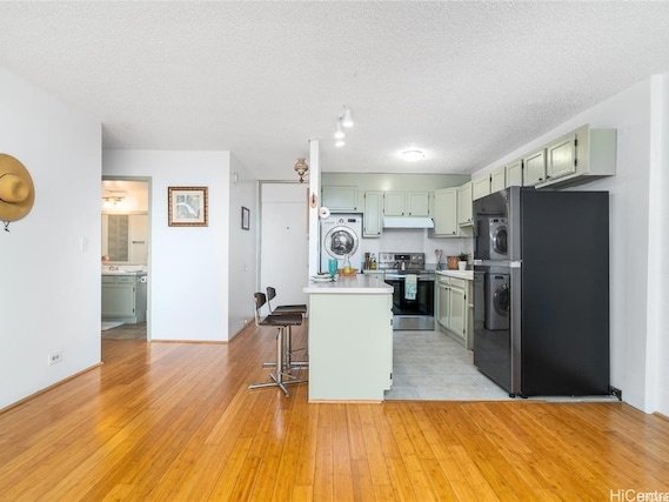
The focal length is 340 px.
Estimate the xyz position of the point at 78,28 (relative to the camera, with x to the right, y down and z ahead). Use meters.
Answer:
(-1.48, -1.28, 1.96)

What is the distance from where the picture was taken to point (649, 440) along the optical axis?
216 centimetres

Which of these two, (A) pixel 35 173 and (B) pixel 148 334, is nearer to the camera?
(A) pixel 35 173

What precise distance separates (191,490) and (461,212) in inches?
183

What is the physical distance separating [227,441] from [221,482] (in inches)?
15.4

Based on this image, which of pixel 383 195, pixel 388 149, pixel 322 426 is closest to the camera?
pixel 322 426

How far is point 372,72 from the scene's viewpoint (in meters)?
2.39

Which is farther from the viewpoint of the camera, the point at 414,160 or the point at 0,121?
the point at 414,160

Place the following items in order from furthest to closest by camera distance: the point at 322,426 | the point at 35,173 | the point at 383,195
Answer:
the point at 383,195 > the point at 35,173 > the point at 322,426

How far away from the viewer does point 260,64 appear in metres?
2.29

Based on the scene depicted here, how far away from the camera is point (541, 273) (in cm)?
280

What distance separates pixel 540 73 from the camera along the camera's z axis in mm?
2430

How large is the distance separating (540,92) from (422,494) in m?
2.91

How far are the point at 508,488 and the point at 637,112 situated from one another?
9.10 feet

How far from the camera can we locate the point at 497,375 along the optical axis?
3039 millimetres

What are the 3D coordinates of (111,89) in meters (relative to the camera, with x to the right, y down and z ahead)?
(-1.79, -1.29, 2.72)

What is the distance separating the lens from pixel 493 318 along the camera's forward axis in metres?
3.10

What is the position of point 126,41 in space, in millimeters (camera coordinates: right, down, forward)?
(-1267, -1274, 2067)

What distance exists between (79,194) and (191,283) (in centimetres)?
163

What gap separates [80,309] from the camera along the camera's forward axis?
3184 mm

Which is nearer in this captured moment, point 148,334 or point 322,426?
point 322,426

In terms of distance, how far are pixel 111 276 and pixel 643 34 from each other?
635 centimetres

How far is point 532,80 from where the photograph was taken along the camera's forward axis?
253 cm
